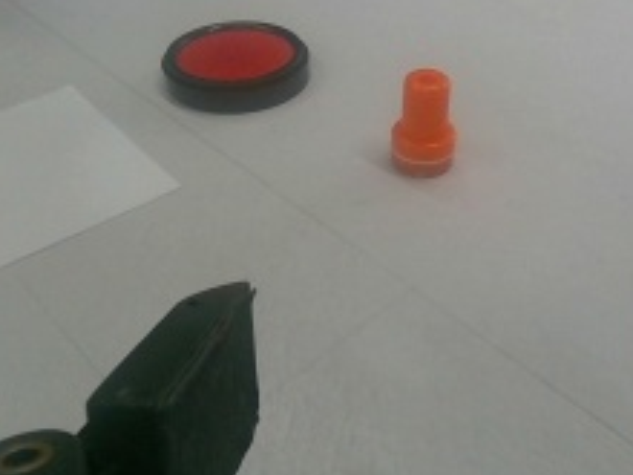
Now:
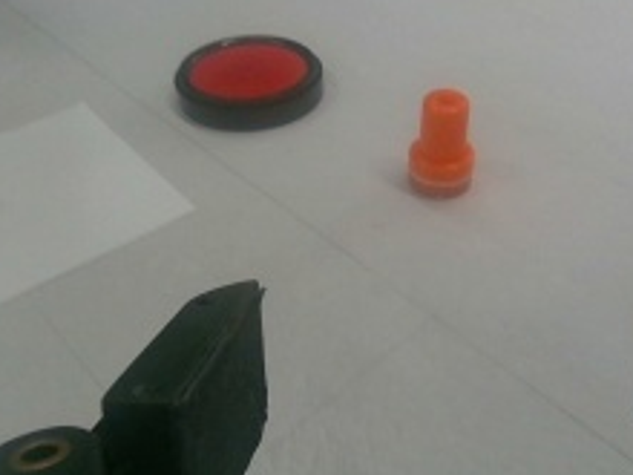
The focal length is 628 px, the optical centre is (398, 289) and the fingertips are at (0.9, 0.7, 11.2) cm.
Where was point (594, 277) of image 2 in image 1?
[573, 253]
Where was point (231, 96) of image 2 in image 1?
[218, 79]
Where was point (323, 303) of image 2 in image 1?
[304, 276]
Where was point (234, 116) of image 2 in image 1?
[220, 98]
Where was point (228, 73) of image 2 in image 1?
[215, 57]
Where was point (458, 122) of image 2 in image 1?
[439, 100]
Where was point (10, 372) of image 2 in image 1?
out of view
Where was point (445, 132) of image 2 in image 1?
[426, 111]
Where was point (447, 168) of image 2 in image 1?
[428, 147]
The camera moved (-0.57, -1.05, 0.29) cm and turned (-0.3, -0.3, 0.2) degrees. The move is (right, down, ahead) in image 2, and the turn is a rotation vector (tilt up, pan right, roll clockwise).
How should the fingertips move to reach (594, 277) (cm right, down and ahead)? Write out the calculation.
Same point in image 1: (573, 253)
Lens distortion: small
Without the rotation = (573, 253) rotated by (0.3, 0.3, -0.2) degrees = (576, 249)
Disparity in y = 249 - 277 = -28 px
Pixels from centre = 249 - 289 = -40 px
Depth = (focal length * move down - pixels from centre * move ahead) / disparity = (628 * (-1.05) - (-40) * 0.29) / (-28) = (-659.4 - (-11.6)) / (-28) = -647.8 / (-28) = 23.1 cm
Right of the camera = (x - centre x) * depth / focal length = (594 - 398) * 23.1 / 628 = 7.2 cm
Down from the camera = (y - centre y) * depth / focal length = (277 - 289) * 23.1 / 628 = -0.4 cm
Offset = (right, down, depth) - fingertips = (7.2, -0.4, 23.1) - (0.9, 0.7, 11.2) = (6.3, -1.1, 11.9) cm
Between the fingers? no
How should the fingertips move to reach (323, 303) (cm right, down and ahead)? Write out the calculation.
Same point in image 1: (304, 276)
Lens distortion: small
Without the rotation = (304, 276) rotated by (0.3, 0.3, -0.2) degrees = (307, 273)
Disparity in y = 273 - 303 = -30 px
Pixels from centre = 273 - 289 = -16 px
Depth = (focal length * move down - pixels from centre * move ahead) / disparity = (628 * (-1.05) - (-16) * 0.29) / (-30) = (-659.4 - (-4.64)) / (-30) = -654.76 / (-30) = 21.8 cm
Right of the camera = (x - centre x) * depth / focal length = (323 - 398) * 21.8 / 628 = -2.6 cm
Down from the camera = (y - centre y) * depth / focal length = (303 - 289) * 21.8 / 628 = 0.5 cm
Offset = (right, down, depth) - fingertips = (-2.6, 0.5, 21.8) - (0.9, 0.7, 11.2) = (-3.5, -0.2, 10.6) cm
Between the fingers? no
